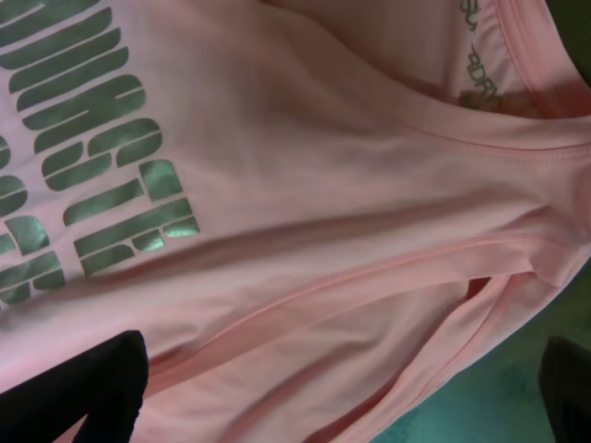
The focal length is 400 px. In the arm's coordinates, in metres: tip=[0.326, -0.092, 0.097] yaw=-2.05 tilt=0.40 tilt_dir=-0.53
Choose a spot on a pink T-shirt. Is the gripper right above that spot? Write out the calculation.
Pink T-shirt: at (303, 185)
Spot straight below the gripper: (339, 284)
Offset right in the image ~ -0.018 m
Offset up in the image ~ 0.049 m
Image right, in the arm's axes = (cos(yaw), sin(yaw)) = (cos(-2.05), sin(-2.05)) = (-0.461, -0.887)
Image up, in the arm's axes = (-sin(yaw), cos(yaw)) = (0.887, -0.461)
Move = offset right * image right + offset up * image up = -0.018 * (-0.461, -0.887) + 0.049 * (0.887, -0.461) = (0.052, -0.007) m
Target = tip + move = (0.326, -0.092) + (0.052, -0.007) = (0.378, -0.099) m
Distance to move = sqrt(0.052**2 + (-0.007)**2) = 0.052 m
Lined up (within 0.02 m)? 0.052 >= 0.02, so no
